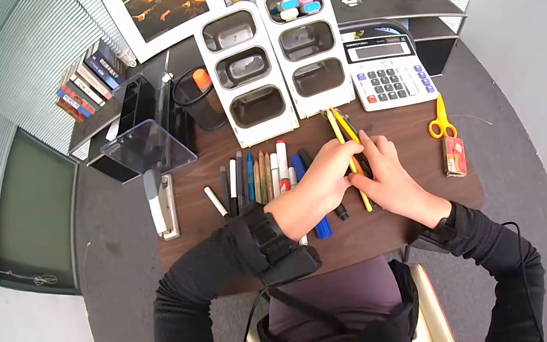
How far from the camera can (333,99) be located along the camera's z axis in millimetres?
385

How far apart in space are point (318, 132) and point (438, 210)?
0.23 meters

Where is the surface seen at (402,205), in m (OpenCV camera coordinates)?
(0.155, 0.041, 0.259)

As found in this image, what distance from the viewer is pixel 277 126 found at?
1.281 feet

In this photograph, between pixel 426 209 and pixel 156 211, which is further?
pixel 156 211

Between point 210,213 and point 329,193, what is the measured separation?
222mm

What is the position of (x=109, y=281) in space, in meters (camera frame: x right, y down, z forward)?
(-1.211, 0.754, 1.293)

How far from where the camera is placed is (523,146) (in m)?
0.88

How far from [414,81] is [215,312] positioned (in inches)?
48.38

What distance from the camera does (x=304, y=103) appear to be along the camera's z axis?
0.39 m

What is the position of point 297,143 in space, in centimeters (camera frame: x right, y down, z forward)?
(3.9, -4.7, 40.1)

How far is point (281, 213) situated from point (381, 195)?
12.5 centimetres

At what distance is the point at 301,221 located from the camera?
256mm

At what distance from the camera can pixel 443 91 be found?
1.14 m

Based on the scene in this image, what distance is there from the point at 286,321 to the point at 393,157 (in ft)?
1.32

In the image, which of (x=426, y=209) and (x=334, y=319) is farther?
(x=334, y=319)

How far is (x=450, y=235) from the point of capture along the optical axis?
229 mm

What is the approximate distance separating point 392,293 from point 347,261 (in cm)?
27.8

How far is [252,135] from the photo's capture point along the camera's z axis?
39.8 cm

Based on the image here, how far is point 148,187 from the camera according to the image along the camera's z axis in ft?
1.28
